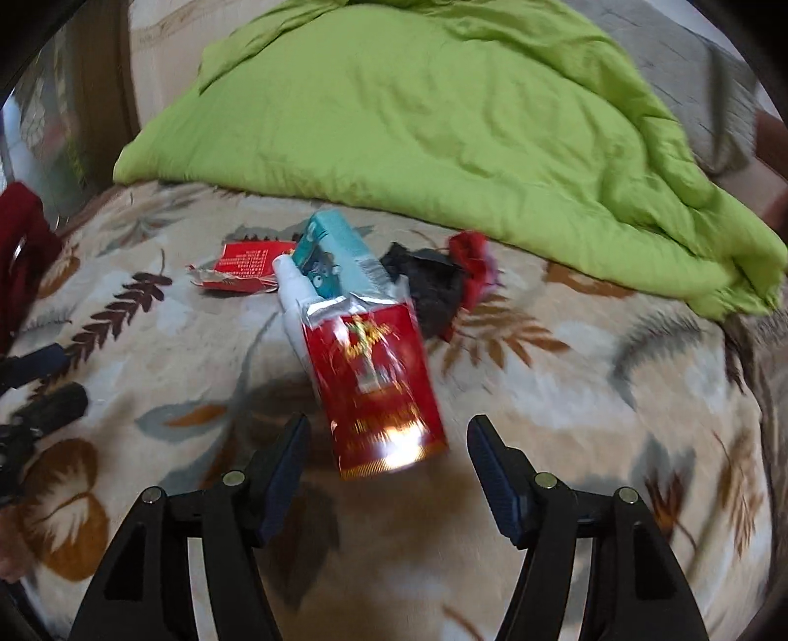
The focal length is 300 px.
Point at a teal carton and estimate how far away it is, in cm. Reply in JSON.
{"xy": [335, 264], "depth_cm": 15.3}
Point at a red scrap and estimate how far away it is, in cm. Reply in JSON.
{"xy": [471, 257], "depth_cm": 18.4}
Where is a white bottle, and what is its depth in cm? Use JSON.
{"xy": [291, 291], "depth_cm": 16.5}
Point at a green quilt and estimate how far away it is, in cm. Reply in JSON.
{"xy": [419, 114], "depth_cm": 29.4}
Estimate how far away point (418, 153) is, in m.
0.303
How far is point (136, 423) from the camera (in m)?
0.139
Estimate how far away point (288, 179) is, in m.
0.305
